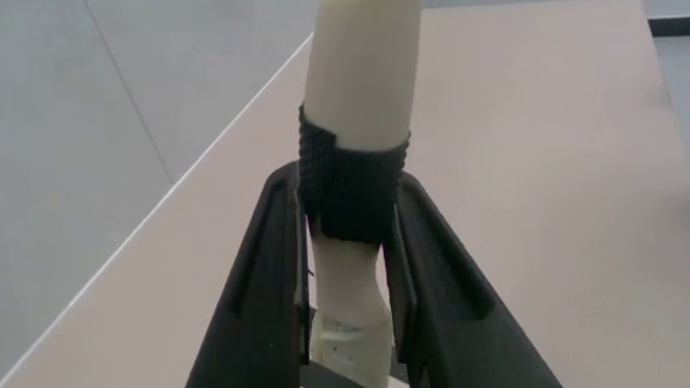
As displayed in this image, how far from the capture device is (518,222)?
18.91 inches

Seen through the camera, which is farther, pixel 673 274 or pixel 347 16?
pixel 673 274

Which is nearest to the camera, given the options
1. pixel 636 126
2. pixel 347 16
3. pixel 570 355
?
pixel 347 16

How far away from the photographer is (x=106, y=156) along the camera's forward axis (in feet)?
1.59

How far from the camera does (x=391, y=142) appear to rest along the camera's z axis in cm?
8.6

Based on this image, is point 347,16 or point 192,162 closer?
point 347,16

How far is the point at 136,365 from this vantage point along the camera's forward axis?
0.39 m

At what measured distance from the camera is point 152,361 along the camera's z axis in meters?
0.39

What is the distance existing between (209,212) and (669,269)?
0.46 m

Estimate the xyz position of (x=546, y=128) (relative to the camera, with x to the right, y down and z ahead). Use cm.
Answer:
(25.2, -8.4, 60.9)

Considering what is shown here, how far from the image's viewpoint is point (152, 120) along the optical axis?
546 millimetres

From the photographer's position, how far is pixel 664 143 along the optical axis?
55.7cm

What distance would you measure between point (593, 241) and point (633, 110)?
0.26 meters

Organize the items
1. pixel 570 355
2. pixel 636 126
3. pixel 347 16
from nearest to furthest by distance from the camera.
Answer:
pixel 347 16 → pixel 570 355 → pixel 636 126

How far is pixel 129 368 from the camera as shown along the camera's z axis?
1.275 feet

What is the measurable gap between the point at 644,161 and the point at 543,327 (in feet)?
0.89

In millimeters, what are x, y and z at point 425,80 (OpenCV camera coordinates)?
(123, -177, 741)

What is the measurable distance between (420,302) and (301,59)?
83.9 centimetres

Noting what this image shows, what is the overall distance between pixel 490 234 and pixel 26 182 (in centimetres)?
44.6

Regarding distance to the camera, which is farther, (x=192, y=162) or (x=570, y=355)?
(x=192, y=162)

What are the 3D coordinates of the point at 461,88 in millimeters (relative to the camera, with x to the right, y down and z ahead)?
(171, -159, 714)

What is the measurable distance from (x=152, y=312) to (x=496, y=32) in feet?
2.44

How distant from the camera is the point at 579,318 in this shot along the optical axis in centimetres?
38.9
